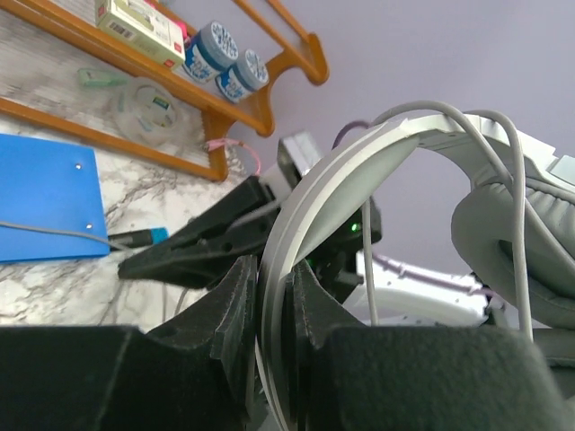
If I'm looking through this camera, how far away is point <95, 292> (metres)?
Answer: 0.467
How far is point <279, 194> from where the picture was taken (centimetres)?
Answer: 30.2
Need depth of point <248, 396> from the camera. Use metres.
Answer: 0.101
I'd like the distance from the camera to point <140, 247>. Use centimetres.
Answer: 54.0
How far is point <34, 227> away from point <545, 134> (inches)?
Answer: 32.0
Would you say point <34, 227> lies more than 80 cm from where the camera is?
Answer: no
